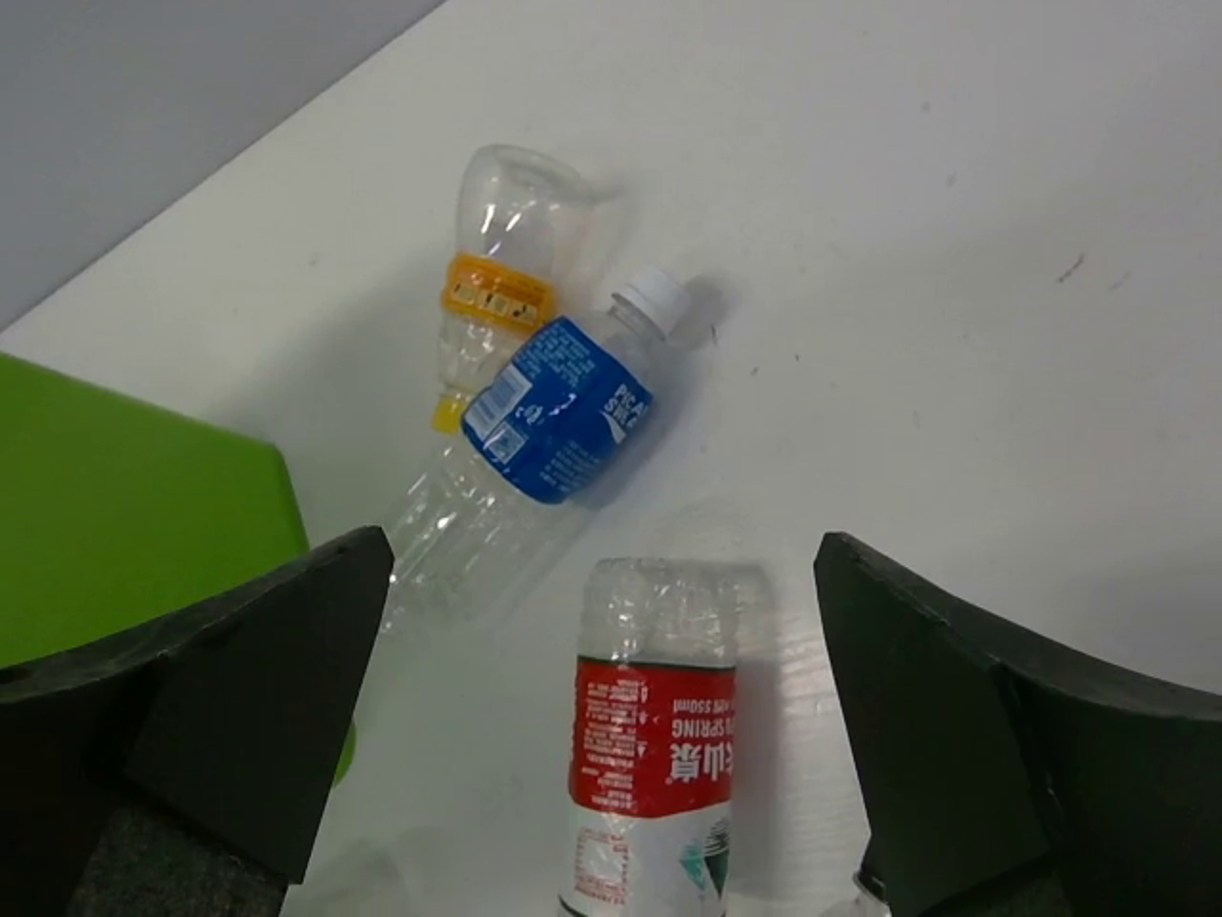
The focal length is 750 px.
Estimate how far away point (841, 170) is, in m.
0.347
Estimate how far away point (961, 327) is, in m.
0.305
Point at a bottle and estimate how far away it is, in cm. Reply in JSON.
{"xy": [524, 205], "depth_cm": 39.0}
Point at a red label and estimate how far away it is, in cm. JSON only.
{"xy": [655, 725], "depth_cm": 26.2}
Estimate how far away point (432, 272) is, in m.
0.460
